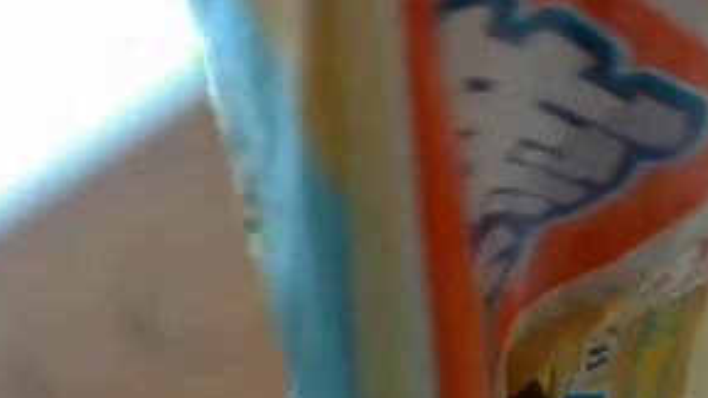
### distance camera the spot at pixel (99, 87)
14.5 in

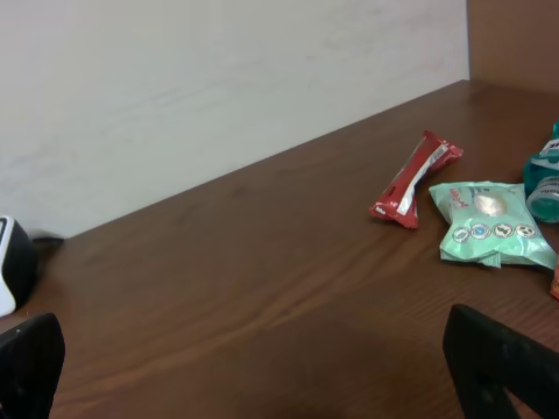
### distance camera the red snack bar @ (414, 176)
16.0 in

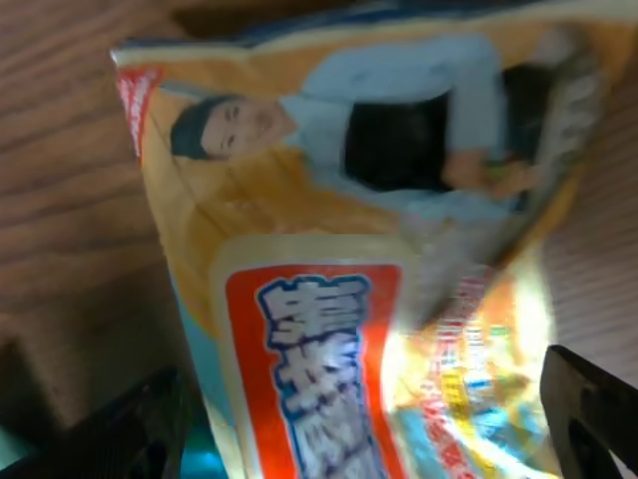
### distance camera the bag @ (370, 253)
3.7 in

